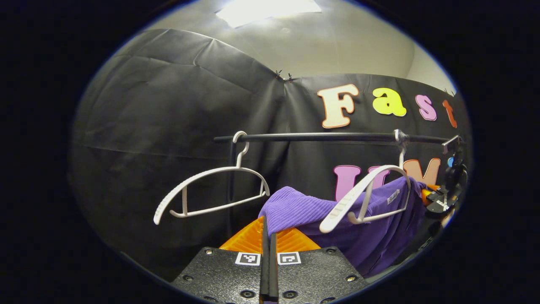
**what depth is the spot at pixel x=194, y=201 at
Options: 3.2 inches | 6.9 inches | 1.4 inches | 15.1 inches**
15.1 inches

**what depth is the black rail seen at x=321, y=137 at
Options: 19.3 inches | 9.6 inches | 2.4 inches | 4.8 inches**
9.6 inches

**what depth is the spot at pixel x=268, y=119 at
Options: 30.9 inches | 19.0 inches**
30.9 inches

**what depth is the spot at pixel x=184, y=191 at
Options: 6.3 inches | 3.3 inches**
6.3 inches

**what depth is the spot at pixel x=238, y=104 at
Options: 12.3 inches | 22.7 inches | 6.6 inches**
22.7 inches

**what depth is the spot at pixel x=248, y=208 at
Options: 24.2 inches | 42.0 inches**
24.2 inches

